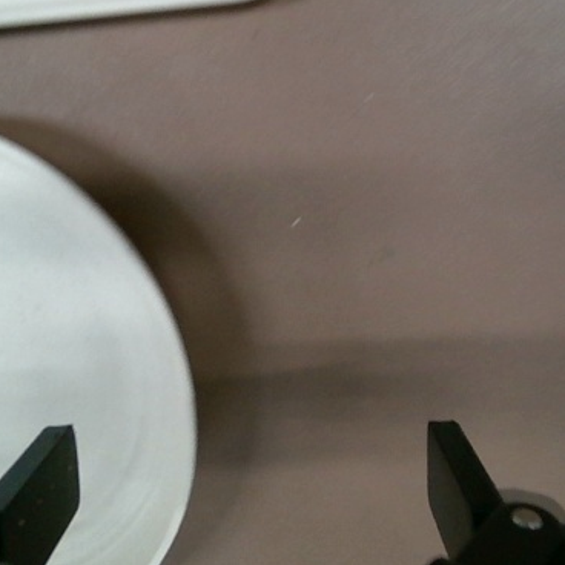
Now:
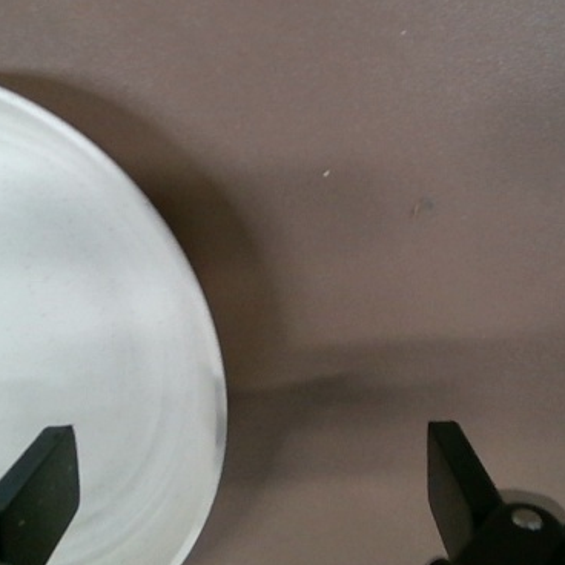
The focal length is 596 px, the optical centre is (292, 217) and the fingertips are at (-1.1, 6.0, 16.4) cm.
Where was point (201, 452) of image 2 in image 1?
[178, 451]
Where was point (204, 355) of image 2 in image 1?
[177, 365]
